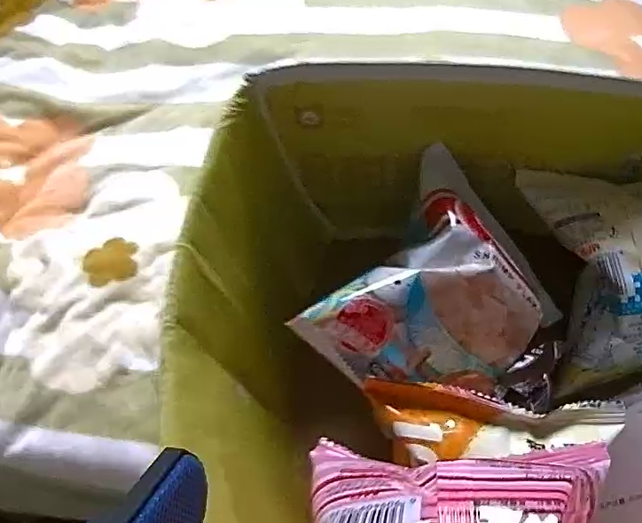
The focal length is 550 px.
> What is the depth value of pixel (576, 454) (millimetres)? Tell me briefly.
Roughly 172 millimetres from the viewpoint.
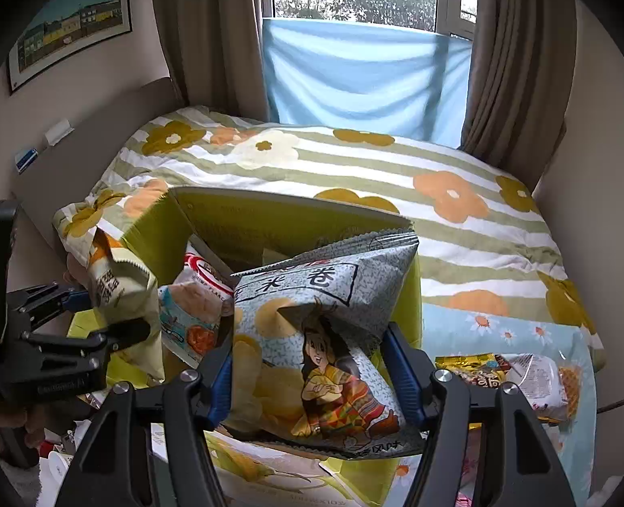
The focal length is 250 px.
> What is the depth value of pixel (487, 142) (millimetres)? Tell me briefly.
Roughly 914 millimetres from the viewpoint.
